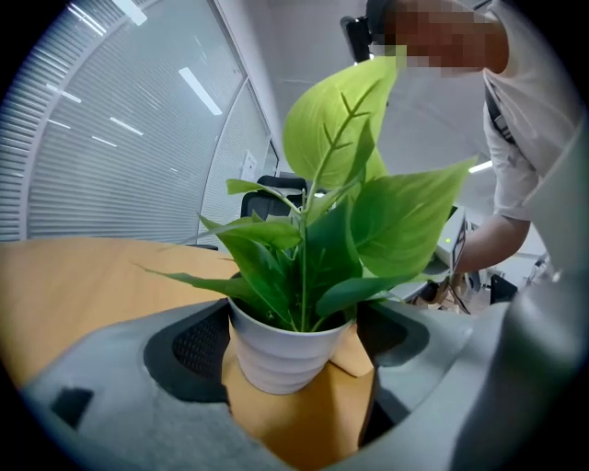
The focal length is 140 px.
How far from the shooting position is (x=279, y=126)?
241.9 cm

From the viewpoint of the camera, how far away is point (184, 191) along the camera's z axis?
81.9 centimetres

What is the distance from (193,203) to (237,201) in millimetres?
699

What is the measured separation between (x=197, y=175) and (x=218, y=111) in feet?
1.997

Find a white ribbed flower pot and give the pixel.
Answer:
[281,357]

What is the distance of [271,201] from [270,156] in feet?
6.939

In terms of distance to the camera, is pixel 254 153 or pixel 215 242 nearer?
pixel 215 242

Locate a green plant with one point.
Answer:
(340, 211)

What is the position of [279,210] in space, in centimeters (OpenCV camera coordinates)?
(-10.6, -14.7, 88.9)

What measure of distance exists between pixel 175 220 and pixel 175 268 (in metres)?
0.734

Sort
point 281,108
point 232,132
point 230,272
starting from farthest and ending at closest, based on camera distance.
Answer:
point 281,108 → point 232,132 → point 230,272

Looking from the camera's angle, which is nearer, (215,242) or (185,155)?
(185,155)

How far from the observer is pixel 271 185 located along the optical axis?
3.045 feet

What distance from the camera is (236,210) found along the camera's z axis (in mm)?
1603

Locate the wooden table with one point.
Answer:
(84, 276)

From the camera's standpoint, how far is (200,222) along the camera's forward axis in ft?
3.376

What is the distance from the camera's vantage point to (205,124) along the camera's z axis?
80.8cm

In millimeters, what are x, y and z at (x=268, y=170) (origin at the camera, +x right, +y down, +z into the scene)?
(-550, -1247, 2621)

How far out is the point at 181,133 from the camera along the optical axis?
0.643 m

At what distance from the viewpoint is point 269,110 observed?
5.918 feet
